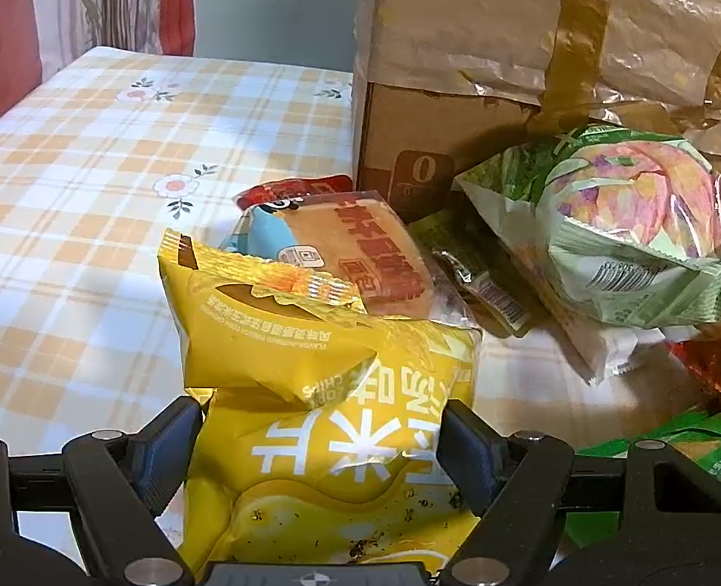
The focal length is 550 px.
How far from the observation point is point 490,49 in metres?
0.27

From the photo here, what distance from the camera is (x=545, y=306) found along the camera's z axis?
11.40 inches

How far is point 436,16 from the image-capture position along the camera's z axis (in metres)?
0.26

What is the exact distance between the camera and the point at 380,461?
12.2 cm

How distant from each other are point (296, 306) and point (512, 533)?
88 mm

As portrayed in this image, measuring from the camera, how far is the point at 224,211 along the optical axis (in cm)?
33.4

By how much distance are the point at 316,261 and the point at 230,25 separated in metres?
1.17

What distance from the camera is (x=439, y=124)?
29.7cm

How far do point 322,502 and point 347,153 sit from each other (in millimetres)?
326

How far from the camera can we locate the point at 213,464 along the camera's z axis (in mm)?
123

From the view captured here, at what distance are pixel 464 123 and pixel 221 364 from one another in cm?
21.8

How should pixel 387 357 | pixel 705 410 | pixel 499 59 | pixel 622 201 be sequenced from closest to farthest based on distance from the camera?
1. pixel 387 357
2. pixel 622 201
3. pixel 705 410
4. pixel 499 59

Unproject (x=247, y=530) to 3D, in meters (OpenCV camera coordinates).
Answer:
(-0.024, 0.053, 0.114)

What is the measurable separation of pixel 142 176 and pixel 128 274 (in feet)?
0.34

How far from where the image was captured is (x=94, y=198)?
0.33 metres

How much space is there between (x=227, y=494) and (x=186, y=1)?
34.33 inches

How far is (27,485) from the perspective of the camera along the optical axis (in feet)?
0.27

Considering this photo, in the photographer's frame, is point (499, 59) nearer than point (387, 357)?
No

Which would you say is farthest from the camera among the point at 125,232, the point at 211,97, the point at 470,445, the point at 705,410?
the point at 211,97

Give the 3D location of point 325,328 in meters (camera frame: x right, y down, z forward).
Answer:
(-0.008, 0.009, 0.136)

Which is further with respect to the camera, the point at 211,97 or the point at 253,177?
the point at 211,97

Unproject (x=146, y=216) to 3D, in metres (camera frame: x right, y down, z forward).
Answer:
(-0.131, -0.047, 0.322)

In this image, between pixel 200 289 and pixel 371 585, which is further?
pixel 200 289
